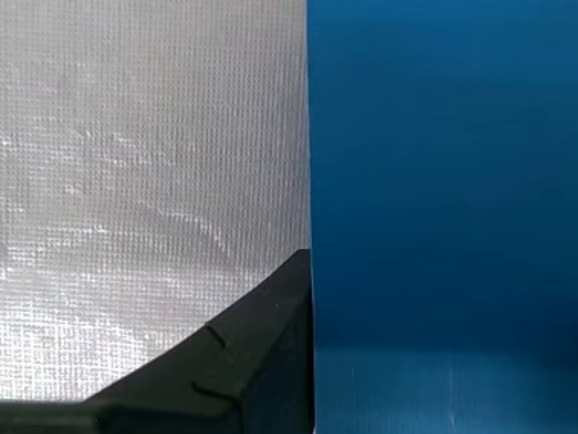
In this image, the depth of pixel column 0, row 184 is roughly 13 centimeters.
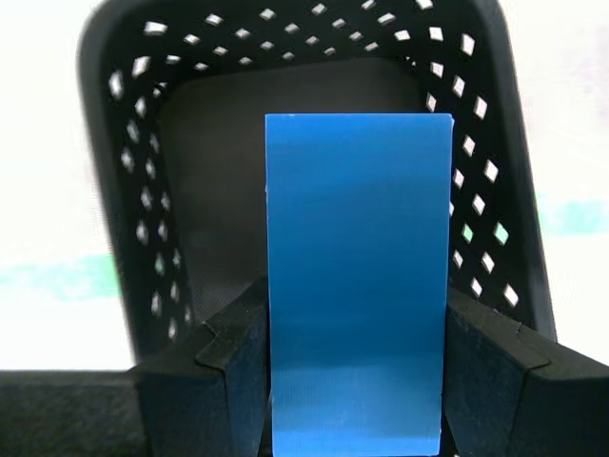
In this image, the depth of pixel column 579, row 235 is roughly 20 centimeters.
